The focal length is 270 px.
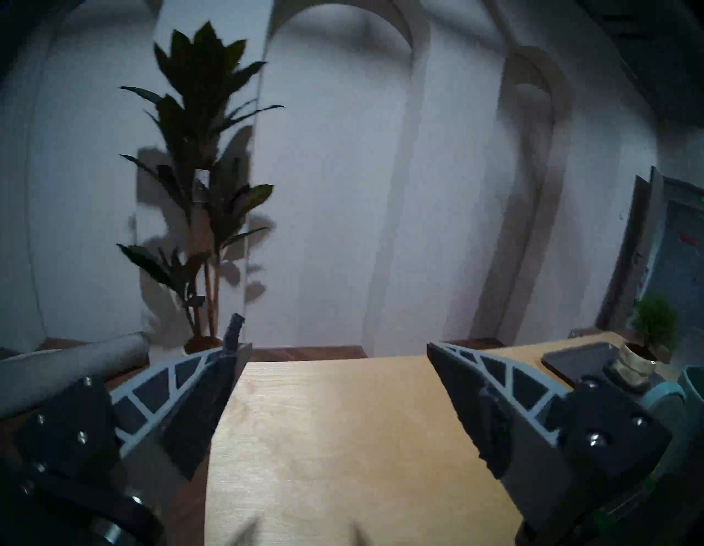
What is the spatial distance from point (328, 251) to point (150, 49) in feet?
4.569

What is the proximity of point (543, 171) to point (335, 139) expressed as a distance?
1.645m

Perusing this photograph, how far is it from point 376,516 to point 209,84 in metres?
1.122

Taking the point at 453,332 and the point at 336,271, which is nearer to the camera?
the point at 336,271

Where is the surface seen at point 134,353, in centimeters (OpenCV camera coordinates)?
(-104.1, 40.7, 117.9)

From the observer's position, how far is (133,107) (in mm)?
1050

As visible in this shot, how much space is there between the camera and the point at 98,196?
113.0 centimetres

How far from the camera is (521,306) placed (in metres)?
2.027

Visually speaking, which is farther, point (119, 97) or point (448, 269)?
point (448, 269)

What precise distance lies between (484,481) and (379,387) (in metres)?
0.193

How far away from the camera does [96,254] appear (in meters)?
1.207

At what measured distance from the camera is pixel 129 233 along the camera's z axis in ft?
4.039

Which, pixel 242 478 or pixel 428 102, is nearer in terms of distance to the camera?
pixel 242 478

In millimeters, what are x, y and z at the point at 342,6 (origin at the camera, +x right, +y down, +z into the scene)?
(-18, -1385, 1172)

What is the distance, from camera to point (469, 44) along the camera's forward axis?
4.025ft

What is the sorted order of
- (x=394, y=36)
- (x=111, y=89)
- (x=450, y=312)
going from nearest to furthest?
(x=111, y=89)
(x=394, y=36)
(x=450, y=312)

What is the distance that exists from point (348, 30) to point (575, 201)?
1.978 metres

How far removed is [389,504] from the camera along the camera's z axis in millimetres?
244

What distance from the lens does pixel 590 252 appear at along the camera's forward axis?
6.724 feet

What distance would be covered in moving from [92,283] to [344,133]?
1.596 meters

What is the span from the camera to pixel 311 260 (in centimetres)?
158.3

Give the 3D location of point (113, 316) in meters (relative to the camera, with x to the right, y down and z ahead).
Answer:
(-1.310, 0.256, 1.329)

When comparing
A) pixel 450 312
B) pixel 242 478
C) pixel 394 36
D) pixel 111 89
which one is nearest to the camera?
pixel 242 478
